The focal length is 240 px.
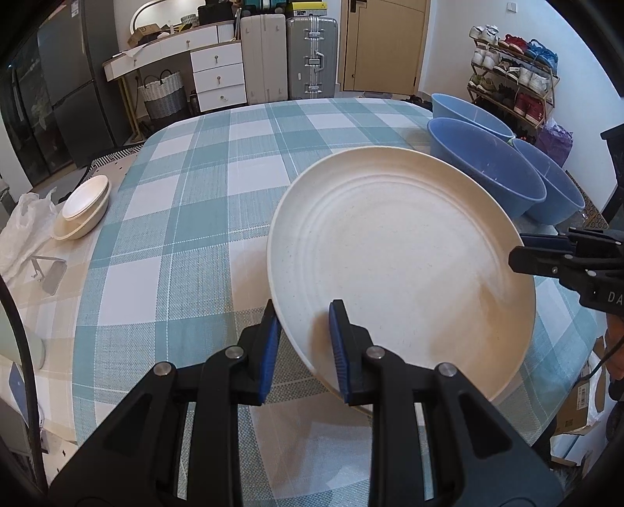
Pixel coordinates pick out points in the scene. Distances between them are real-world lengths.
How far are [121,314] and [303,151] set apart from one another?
37.1 cm

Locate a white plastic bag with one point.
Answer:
[23,230]

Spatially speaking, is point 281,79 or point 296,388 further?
point 281,79

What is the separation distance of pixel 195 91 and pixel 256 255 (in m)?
2.177

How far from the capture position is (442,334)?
153mm

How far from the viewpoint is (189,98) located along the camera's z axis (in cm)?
172.8

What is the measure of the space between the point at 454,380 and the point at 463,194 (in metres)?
0.202

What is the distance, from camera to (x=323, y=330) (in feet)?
0.443

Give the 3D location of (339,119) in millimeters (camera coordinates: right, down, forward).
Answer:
(74, -290, 499)

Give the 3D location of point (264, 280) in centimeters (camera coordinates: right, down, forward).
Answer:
(-4.3, 3.5, 23.9)

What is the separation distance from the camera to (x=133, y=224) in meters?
0.290

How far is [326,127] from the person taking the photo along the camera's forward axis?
0.469m

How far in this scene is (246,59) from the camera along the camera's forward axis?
1.488 metres

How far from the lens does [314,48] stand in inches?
59.21

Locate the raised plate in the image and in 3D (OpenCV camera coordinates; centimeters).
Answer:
(397,268), at (7.3, 1.9, 18.4)

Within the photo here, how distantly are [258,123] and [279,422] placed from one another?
540 mm

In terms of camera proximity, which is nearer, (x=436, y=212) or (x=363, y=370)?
(x=363, y=370)

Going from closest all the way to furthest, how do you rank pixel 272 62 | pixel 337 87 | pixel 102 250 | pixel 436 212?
pixel 436 212 < pixel 102 250 < pixel 272 62 < pixel 337 87

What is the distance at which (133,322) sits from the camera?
0.654 feet
